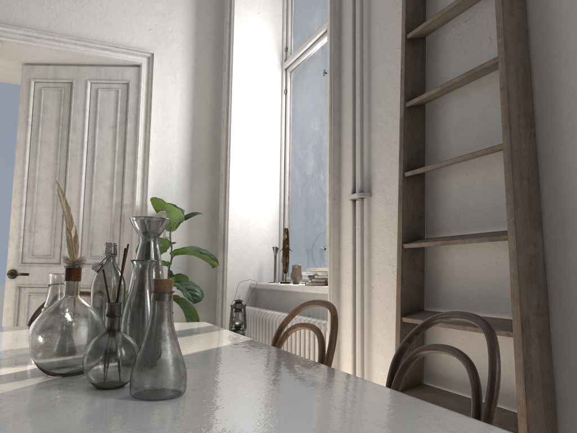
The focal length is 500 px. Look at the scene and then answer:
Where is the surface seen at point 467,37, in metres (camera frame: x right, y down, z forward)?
(0.60, -0.62, 1.68)

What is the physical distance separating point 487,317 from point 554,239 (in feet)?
1.03

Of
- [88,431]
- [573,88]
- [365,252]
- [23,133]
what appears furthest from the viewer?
[23,133]

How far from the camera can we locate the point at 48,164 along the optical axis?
429 centimetres

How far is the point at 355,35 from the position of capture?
233 centimetres

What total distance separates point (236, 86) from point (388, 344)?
296cm

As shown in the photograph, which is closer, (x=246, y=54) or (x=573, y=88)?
(x=573, y=88)

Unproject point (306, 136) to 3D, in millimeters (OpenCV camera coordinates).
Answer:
(144, -681, 4050)

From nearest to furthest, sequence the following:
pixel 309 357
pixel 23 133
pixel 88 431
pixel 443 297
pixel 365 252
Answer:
pixel 88 431, pixel 443 297, pixel 365 252, pixel 309 357, pixel 23 133

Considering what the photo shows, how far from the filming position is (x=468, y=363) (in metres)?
1.10

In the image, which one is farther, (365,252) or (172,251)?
(172,251)

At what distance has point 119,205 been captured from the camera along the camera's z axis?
167 inches

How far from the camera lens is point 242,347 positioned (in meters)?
1.54

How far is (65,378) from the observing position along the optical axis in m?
1.05

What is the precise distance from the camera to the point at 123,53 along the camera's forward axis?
4.30 m

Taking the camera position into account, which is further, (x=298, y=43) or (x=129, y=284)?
(x=298, y=43)

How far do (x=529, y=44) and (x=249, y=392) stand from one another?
4.07 feet

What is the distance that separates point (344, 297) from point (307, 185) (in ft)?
5.77

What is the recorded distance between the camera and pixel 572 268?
128cm

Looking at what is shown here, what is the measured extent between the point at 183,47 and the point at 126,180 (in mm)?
1327

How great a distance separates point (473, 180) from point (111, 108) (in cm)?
357

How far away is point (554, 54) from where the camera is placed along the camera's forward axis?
1368mm

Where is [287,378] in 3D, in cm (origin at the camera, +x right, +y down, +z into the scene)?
(0, 34, 109)
